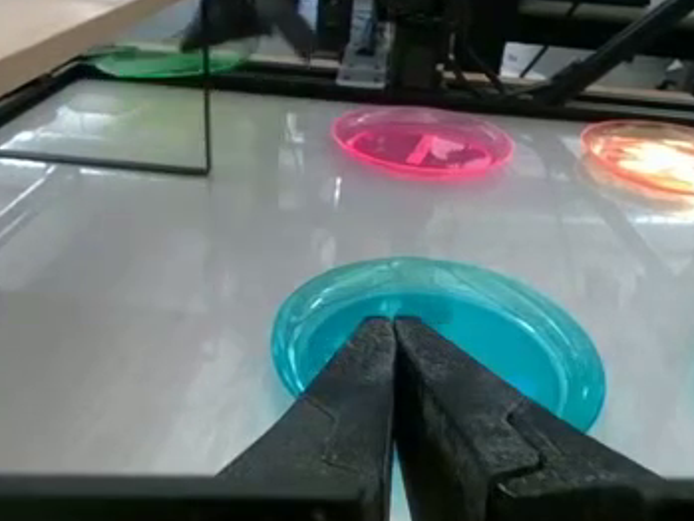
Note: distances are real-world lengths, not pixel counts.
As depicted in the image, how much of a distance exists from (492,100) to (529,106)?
0.04m

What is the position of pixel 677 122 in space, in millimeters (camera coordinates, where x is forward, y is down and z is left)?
(660, -142, -337)

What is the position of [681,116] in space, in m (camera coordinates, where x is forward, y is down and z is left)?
(0.667, -0.149, -0.345)

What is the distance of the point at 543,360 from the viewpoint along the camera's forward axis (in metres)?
0.31

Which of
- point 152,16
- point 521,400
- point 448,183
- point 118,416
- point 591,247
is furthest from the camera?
point 448,183

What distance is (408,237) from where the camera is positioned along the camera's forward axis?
425 mm

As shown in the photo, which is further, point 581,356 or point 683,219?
point 683,219

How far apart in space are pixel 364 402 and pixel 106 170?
0.45 meters

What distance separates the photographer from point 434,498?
0.254 ft

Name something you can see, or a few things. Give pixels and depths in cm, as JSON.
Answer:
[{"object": "green plate", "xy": [164, 62], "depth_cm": 68.6}, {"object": "orange plate", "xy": [679, 158], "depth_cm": 56.7}, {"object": "white worktop", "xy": [88, 257], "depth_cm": 37.5}, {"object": "pink plate", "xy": [424, 142], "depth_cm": 56.0}, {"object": "blue plate", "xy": [506, 327], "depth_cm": 33.4}]

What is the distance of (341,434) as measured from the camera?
66 mm

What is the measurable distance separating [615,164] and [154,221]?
38.2cm

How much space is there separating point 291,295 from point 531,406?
29.0cm

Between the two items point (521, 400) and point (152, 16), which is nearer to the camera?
point (521, 400)

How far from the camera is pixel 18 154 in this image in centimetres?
49.2

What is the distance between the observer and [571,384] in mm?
297

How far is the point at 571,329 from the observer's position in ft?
1.08

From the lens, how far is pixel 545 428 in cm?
6.8
